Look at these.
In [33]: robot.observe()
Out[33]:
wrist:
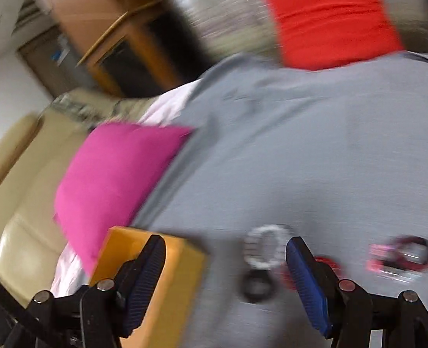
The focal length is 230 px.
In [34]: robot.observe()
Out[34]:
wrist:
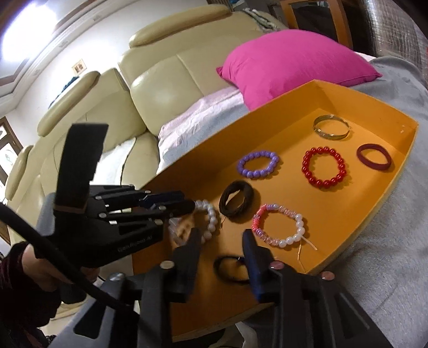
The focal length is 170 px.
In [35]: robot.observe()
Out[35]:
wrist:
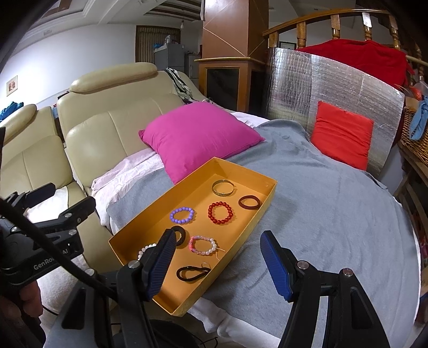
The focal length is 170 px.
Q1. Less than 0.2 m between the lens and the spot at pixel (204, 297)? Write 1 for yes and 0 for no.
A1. 0

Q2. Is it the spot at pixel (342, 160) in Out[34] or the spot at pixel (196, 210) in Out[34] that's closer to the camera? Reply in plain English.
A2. I'd say the spot at pixel (342, 160) in Out[34].

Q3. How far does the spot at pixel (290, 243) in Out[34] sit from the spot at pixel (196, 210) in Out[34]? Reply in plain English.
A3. That's roughly 0.123 m.

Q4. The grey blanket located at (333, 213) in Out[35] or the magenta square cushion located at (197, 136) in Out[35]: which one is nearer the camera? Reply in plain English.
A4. The grey blanket is closest.

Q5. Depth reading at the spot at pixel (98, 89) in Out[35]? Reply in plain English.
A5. 0.529 m.

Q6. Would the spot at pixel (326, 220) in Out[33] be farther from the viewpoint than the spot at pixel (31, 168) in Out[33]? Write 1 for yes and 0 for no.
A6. 0

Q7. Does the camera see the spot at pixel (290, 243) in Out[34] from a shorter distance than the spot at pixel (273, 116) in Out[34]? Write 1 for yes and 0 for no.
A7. 1

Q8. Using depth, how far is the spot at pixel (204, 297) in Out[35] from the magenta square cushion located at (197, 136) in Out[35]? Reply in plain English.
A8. My estimate is 0.450 m.

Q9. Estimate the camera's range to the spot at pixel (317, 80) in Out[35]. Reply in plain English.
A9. It's about 0.741 m away.

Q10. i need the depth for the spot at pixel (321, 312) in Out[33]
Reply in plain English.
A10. It's 0.064 m away.

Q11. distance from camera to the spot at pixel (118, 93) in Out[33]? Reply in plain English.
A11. 1.064 m, roughly.

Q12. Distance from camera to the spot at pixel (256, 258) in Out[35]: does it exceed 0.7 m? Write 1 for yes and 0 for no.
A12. 0

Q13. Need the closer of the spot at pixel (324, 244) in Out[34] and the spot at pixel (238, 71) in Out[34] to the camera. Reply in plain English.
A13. That would be the spot at pixel (324, 244) in Out[34].

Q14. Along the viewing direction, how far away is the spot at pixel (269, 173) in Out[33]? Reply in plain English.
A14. Somewhere near 0.383 m.

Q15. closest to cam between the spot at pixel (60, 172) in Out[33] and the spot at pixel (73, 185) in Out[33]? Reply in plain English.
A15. The nearer one is the spot at pixel (73, 185) in Out[33].

